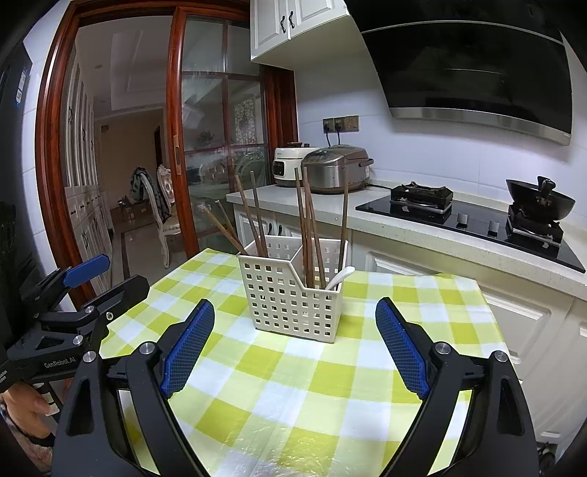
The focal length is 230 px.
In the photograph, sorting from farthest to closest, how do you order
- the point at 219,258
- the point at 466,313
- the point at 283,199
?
1. the point at 283,199
2. the point at 219,258
3. the point at 466,313

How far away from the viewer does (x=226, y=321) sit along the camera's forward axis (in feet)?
1.30

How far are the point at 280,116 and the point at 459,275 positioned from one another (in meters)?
1.46

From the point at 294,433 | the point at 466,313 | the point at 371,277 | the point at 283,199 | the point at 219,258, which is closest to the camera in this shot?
the point at 294,433

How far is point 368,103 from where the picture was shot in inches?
40.21

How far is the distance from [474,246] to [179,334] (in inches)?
22.30

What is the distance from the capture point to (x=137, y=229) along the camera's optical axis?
3830mm

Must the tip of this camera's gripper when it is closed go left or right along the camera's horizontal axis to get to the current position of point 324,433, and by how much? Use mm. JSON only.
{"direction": "right", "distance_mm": 33}

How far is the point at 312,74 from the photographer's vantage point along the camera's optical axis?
1.19m

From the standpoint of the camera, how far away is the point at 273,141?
1461mm

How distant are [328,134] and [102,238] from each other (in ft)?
9.30

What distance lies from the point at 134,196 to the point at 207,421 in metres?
2.39

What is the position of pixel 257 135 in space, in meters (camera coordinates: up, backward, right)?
(0.740, -1.434, -0.261)

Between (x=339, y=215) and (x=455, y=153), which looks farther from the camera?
(x=455, y=153)

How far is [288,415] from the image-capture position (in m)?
0.22

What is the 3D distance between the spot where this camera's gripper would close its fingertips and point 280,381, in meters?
0.21

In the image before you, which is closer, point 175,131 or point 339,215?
point 339,215

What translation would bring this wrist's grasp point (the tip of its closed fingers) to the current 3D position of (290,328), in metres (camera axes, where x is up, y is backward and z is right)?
(-0.100, -0.216, -0.009)

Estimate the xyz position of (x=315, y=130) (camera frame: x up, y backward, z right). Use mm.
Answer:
(733, -1349, 135)

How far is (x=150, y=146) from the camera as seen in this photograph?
164.58 inches

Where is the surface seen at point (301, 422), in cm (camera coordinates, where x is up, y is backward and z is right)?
(-21.7, -21.1, 0.8)

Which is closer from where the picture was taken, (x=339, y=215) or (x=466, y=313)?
(x=466, y=313)

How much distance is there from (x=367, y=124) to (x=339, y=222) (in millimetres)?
753

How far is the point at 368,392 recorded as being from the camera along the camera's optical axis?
242 millimetres

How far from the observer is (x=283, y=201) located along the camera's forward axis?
0.92 meters

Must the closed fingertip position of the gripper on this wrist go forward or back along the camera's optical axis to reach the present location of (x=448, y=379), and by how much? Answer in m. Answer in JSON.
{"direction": "back", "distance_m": 0.072}

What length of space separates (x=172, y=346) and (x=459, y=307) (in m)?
0.49
